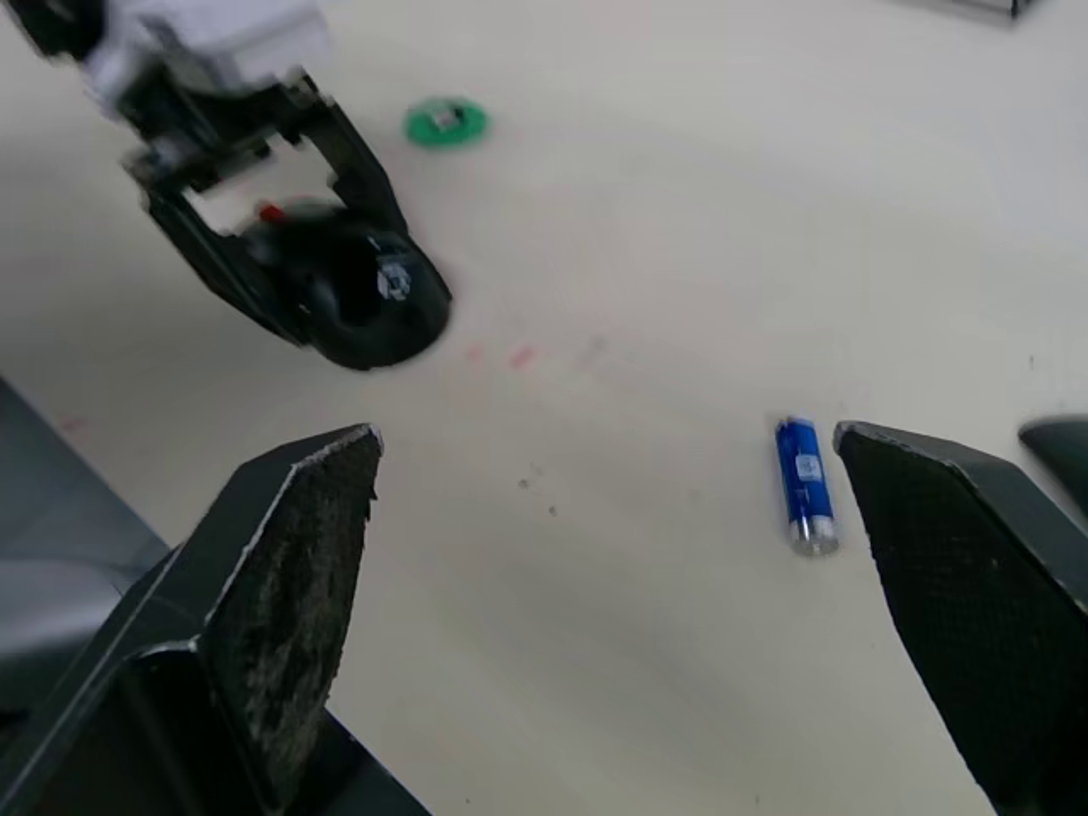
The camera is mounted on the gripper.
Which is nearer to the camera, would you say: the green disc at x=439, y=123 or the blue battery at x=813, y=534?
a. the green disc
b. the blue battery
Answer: b. the blue battery
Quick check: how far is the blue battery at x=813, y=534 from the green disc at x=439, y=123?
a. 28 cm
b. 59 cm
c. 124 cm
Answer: a. 28 cm
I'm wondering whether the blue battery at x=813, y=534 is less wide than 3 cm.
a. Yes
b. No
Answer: a. Yes
